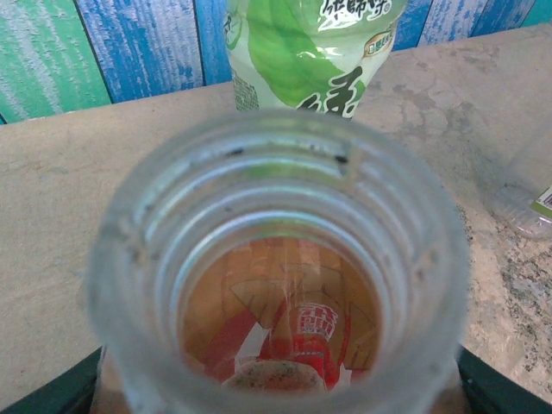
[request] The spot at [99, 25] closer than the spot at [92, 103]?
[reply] yes
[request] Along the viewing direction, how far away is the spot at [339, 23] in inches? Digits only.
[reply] 4.1
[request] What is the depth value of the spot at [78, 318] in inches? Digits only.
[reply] 7.7
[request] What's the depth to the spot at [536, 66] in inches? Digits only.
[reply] 16.1
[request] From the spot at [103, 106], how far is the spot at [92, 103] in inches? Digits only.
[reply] 0.9
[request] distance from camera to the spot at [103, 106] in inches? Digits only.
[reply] 12.4
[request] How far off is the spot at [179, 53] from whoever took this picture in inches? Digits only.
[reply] 12.9
